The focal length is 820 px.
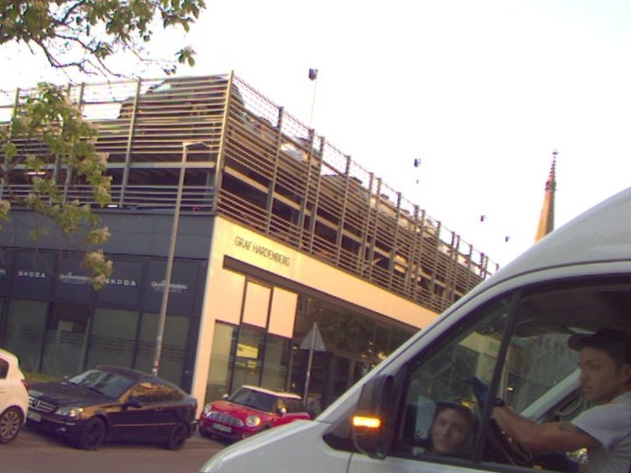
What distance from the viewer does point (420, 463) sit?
3.22 m

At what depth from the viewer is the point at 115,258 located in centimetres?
2432

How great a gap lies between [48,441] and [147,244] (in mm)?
10847

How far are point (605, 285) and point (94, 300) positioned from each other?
2257cm

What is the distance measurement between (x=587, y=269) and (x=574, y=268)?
0.04 m

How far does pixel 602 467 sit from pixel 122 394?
13019 mm

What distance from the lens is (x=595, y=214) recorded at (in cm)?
319

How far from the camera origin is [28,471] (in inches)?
399

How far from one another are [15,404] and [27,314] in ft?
68.5

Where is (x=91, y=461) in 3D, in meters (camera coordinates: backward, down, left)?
(-12.56, 3.47, 3.60)

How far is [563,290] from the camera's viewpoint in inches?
123

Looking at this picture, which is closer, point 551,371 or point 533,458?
point 533,458

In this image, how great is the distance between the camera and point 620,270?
3.10m

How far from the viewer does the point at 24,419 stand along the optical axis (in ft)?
41.9

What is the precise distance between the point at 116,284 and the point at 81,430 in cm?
1079

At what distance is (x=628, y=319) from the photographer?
397 cm

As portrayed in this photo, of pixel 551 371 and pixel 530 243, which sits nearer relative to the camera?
pixel 530 243

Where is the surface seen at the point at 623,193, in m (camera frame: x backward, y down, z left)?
(-3.16, -0.13, -1.03)

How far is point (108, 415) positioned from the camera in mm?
14195

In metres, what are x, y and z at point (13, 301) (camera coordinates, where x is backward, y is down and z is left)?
(-29.15, 2.23, 11.22)
